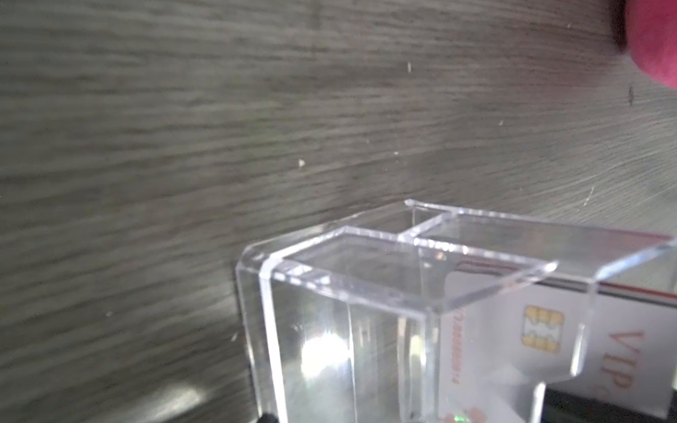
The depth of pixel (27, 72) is 0.062 m.
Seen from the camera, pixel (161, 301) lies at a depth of 0.081 m.
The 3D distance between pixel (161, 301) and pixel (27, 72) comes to 0.048 m.
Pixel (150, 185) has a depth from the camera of 0.076 m.
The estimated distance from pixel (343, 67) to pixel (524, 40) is 0.088 m.
